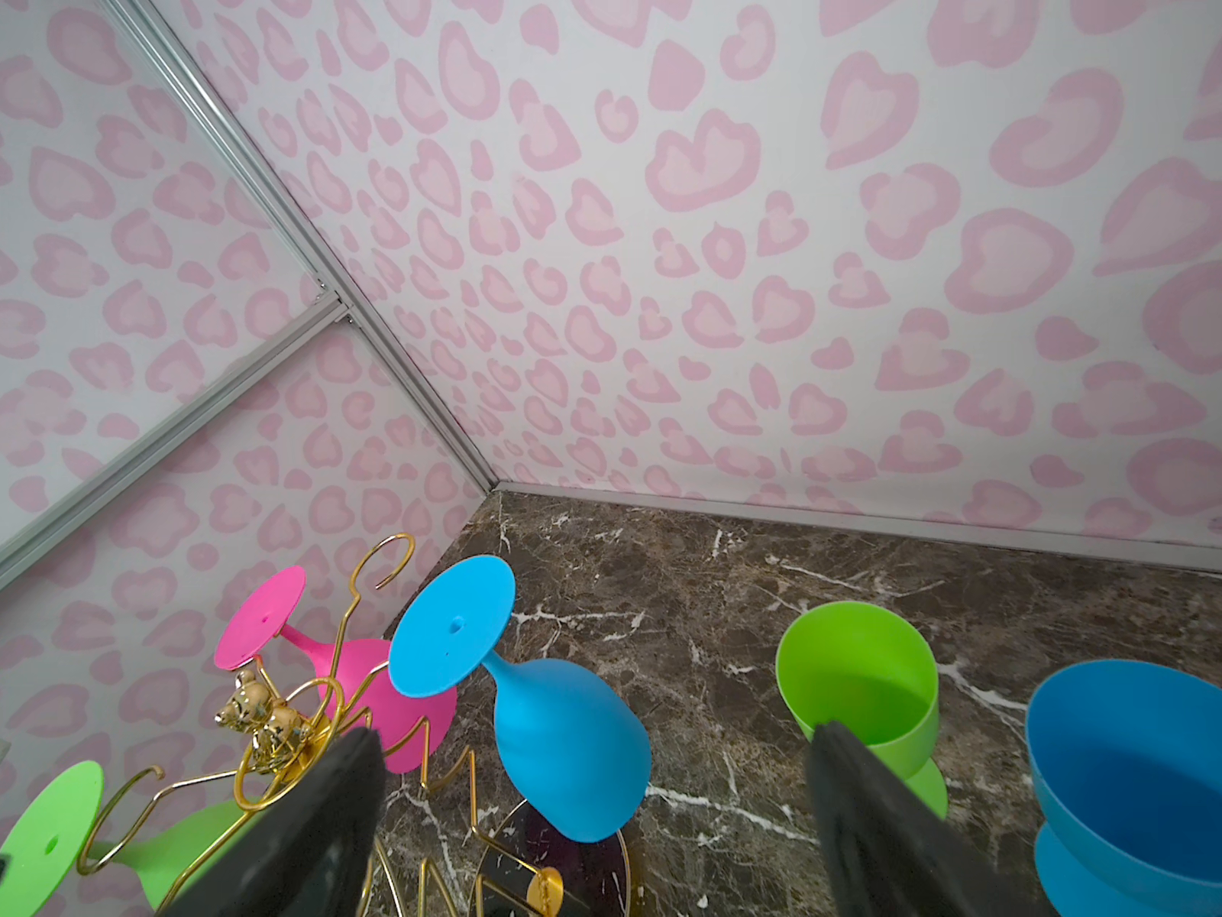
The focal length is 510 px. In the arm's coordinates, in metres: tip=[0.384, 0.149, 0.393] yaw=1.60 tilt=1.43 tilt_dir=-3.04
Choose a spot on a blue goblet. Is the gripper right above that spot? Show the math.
Blue goblet: at (573, 740)
Where the gripper would land: below the image
Gap right in the image ~ -0.093 m
Gap up in the image ~ 0.101 m
Image right, in the arm's axes = (cos(yaw), sin(yaw)) = (cos(1.60), sin(1.60)) = (-0.029, 1.000)
Image up, in the arm's axes = (-sin(yaw), cos(yaw)) = (-1.000, -0.029)
Move = gap right * image right + gap up * image up = -0.093 * (-0.029, 1.000) + 0.101 * (-1.000, -0.029) = (-0.098, -0.096) m
Goal = tip + move = (0.384, 0.149) + (-0.098, -0.096) = (0.286, 0.053) m
Length of the move = sqrt((-0.098)**2 + (-0.096)**2) = 0.137 m
Lined up (within 0.02 m)? 0.137 >= 0.02, so no
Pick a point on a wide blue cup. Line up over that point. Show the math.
Wide blue cup: at (1178, 791)
Where the gripper would land: below the image
Gap right in the image ~ 0.179 m
Gap up in the image ~ 0.063 m
Image right, in the arm's axes = (cos(yaw), sin(yaw)) = (cos(1.60), sin(1.60)) = (-0.029, 1.000)
Image up, in the arm's axes = (-sin(yaw), cos(yaw)) = (-1.000, -0.029)
Move = gap right * image right + gap up * image up = 0.179 * (-0.029, 1.000) + 0.063 * (-1.000, -0.029) = (-0.068, 0.177) m
Goal = tip + move = (0.384, 0.149) + (-0.068, 0.177) = (0.316, 0.326) m
Length of the move = sqrt((-0.068)**2 + 0.177**2) = 0.190 m
Lined up already (within 0.02 m)? 0.190 >= 0.02, so no
